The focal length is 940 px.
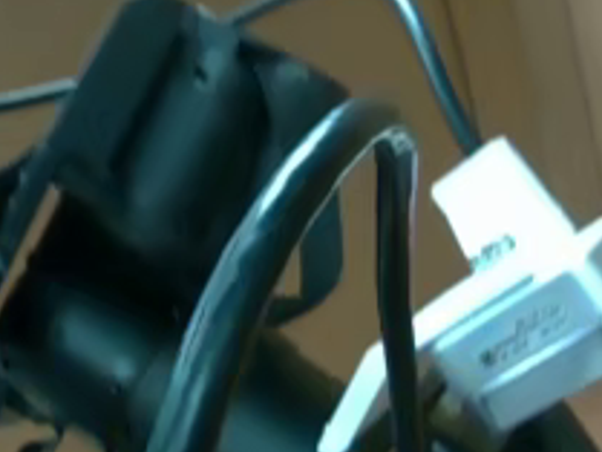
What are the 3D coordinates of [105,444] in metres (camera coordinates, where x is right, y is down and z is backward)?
(-0.053, 0.059, -0.246)

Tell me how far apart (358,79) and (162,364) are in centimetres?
67.9

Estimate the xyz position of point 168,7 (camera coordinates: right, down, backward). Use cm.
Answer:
(-3.5, -5.7, -24.4)

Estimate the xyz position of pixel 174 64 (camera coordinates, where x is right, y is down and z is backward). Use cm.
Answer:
(-3.4, -4.2, -24.3)

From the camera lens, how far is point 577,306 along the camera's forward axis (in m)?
0.20

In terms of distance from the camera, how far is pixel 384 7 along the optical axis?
2.908ft

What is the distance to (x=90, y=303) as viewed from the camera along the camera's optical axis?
0.25 metres

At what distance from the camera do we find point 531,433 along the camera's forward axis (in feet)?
0.88

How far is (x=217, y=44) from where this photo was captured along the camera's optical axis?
23.9cm

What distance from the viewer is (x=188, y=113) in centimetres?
24.0

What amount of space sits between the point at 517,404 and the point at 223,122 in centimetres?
9.6

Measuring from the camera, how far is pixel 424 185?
0.93 m

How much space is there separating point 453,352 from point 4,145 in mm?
699

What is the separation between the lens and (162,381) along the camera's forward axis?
23.9 centimetres

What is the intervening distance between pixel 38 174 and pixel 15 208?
1.1cm

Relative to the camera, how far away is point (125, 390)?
23.9 centimetres
